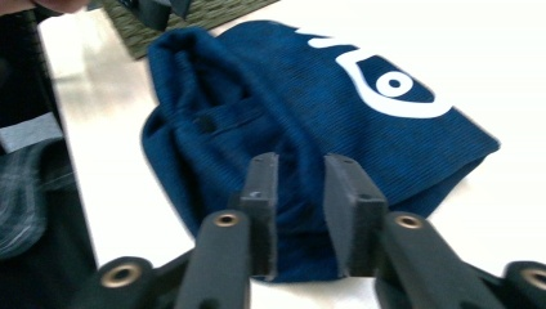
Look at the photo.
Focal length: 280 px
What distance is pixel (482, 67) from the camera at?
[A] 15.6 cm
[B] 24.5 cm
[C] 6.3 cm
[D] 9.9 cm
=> B
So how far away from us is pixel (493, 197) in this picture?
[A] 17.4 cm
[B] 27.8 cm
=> A
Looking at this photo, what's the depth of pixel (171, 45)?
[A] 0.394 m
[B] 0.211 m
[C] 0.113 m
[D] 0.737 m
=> B
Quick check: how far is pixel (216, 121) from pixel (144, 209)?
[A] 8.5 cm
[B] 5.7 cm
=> A
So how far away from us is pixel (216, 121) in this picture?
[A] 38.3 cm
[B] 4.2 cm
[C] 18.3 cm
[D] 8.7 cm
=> C
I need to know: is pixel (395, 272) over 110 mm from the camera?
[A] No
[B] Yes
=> A
